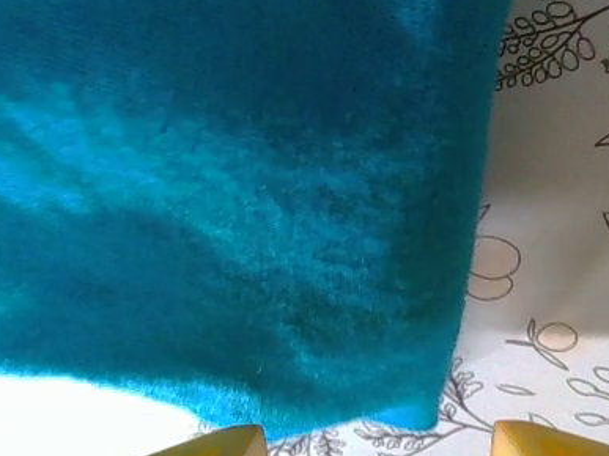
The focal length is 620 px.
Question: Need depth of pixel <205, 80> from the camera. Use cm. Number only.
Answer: 7.3

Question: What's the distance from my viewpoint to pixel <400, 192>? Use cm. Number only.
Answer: 7.8

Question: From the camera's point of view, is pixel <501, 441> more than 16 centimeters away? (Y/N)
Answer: N.

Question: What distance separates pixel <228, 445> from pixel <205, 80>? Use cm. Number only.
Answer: 4.8

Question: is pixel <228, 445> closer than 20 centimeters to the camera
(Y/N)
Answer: Y.

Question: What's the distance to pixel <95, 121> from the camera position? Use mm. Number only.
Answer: 78

